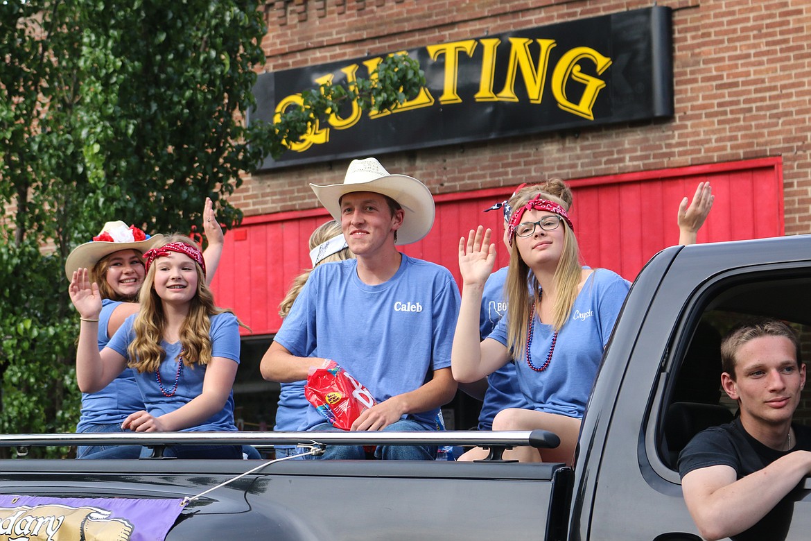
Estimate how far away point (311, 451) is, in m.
4.672
